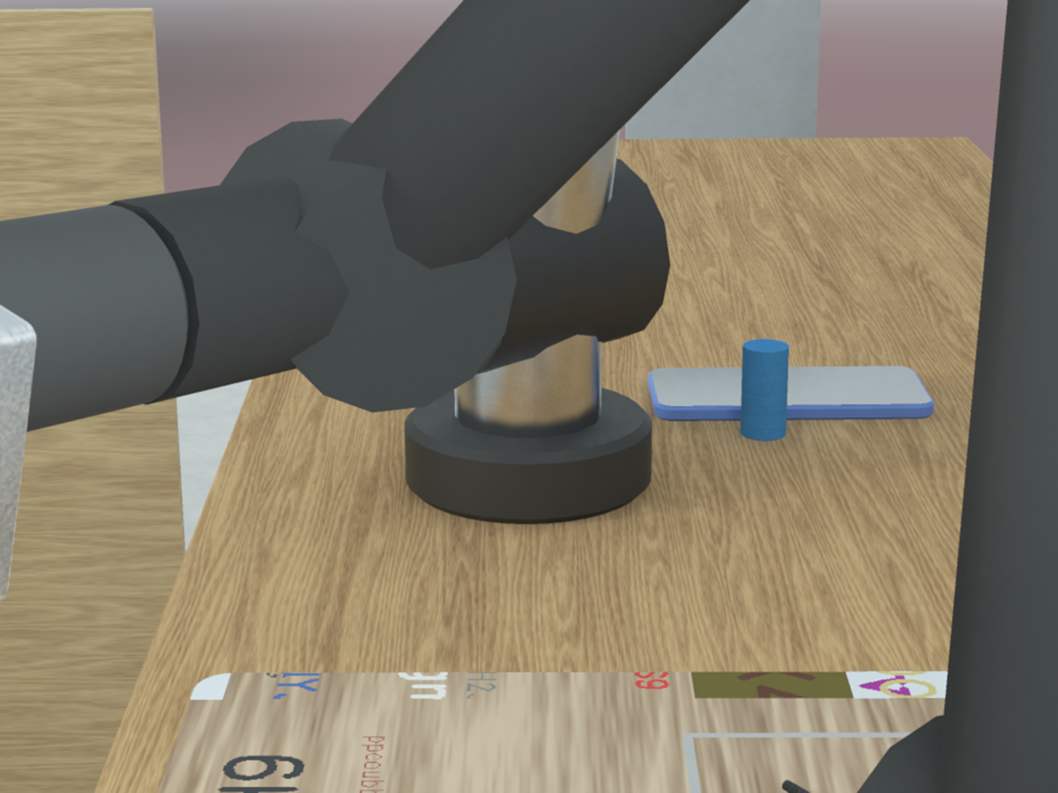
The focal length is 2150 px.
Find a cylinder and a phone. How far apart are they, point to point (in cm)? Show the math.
Cylinder: pixel (764, 389), depth ~ 109.7 cm
Phone: pixel (803, 393), depth ~ 115.5 cm
Difference in the image plane ~ 2.7 cm
Depth difference = 115.5 - 109.7 = 5.8 cm
Distance = sqrt(difference in the image plane**2 + depth difference**2) = sqrt(2.7**2 + 5.8**2) = 6.4 cm
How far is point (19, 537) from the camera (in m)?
1.694
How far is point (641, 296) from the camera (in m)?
1.009
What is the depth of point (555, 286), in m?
0.968
